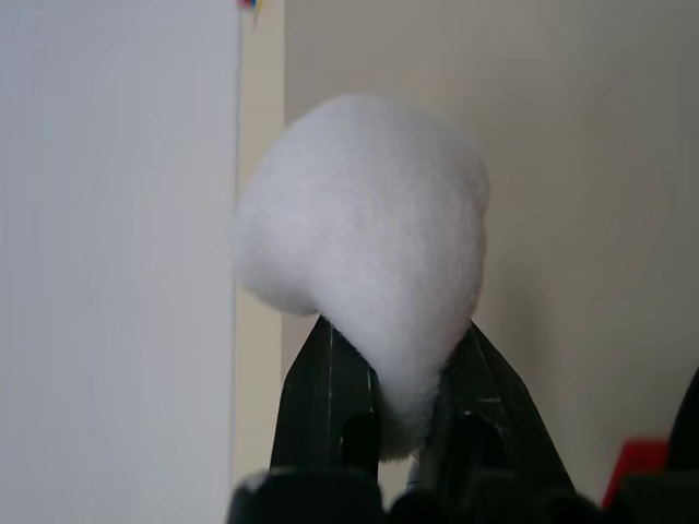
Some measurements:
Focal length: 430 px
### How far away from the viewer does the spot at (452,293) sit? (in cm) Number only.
6.3

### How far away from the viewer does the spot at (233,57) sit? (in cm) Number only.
61.8

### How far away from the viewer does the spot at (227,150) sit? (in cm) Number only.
60.5

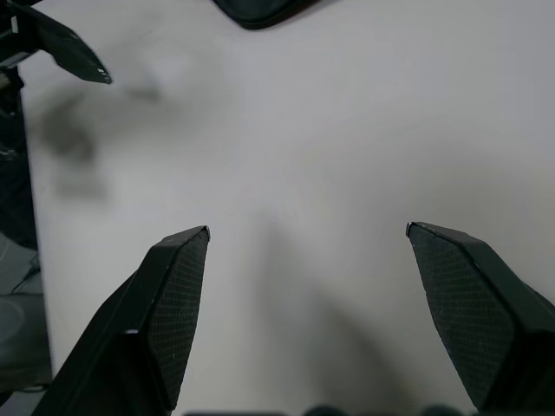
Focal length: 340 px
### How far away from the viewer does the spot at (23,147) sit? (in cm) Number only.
27.5

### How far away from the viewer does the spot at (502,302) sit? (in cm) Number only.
6.2

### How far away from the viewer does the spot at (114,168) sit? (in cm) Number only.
21.8

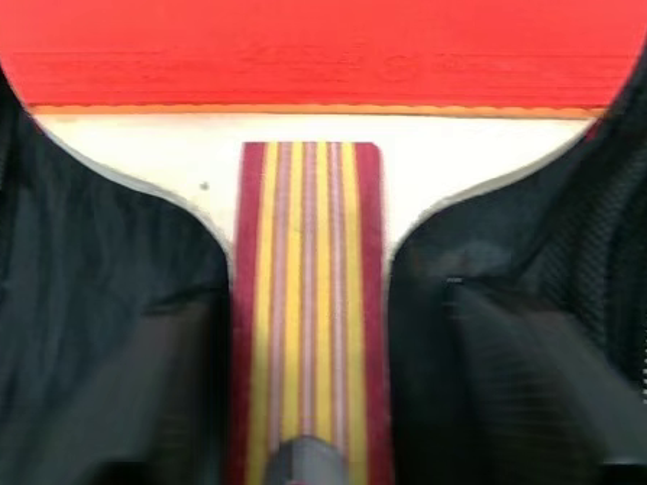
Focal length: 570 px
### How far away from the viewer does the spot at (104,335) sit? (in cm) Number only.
10.6

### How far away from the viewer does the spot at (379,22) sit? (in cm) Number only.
11.0

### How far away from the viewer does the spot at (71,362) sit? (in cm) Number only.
10.2

